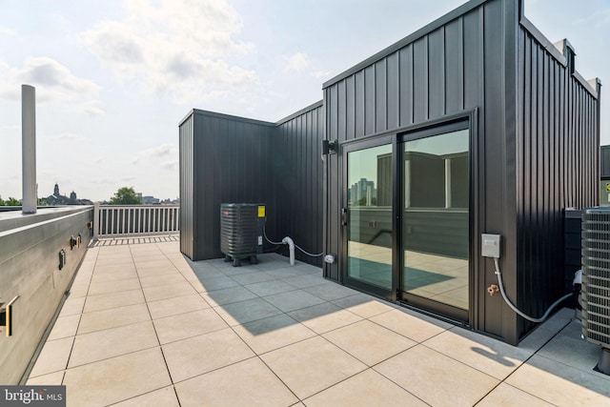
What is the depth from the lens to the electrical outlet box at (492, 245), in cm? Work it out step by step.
Opposite edges: (491, 233), (491, 258)
True span across the view ≈ 20.1 cm
Apparent span = 258 − 233 = 25 px
Focal length ≈ 270 px
Distance = focal length × true span / apparent span = 270 × 20.1 / 25 = 217.1 cm
